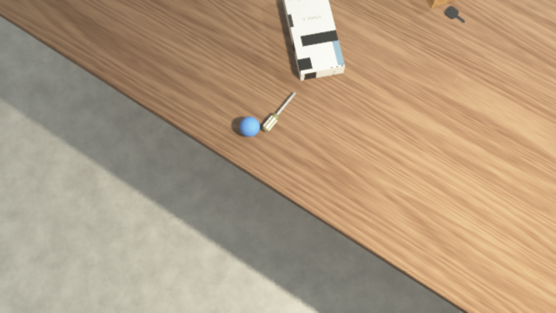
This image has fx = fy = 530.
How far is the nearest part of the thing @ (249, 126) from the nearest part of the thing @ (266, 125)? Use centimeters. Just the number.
0.6
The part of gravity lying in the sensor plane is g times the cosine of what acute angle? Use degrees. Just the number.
73
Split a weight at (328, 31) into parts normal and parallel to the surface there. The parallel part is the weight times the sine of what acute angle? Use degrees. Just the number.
0
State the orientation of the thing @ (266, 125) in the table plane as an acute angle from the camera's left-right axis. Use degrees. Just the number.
52
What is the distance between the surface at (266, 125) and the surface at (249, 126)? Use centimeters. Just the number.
4.0
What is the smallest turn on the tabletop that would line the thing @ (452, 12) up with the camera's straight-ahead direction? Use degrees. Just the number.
44
